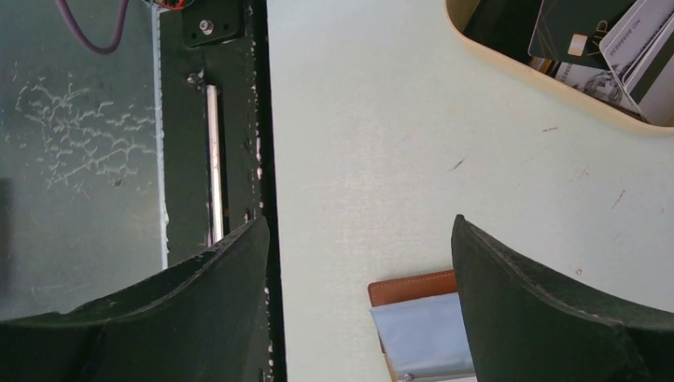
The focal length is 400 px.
Prompt: how far away is the surface at <161, 116> from the surface at <112, 50>
Answer in a sentence.
Response: The estimated distance from the surface at <161, 116> to the surface at <112, 50> is 4.3 in.

Prompt: what depth is the surface at <189, 48> at
Answer in a sentence.
Response: Seen from the camera, the surface at <189, 48> lies at a depth of 16.5 in.

Prompt: Checking: how far is the surface at <161, 116> from my camera right now? Answer in a sentence.
Response: Looking through the camera, the surface at <161, 116> is about 17.2 in away.

Prompt: How far is the surface at <283, 167> from me, looking through this camera? Answer in a sentence.
Response: The distance between the camera and the surface at <283, 167> comes out to 15.0 in.

Prompt: Compute the depth of the surface at <291, 96> in camera coordinates. Tell me briefly.
Response: The camera depth at the surface at <291, 96> is 14.8 in.

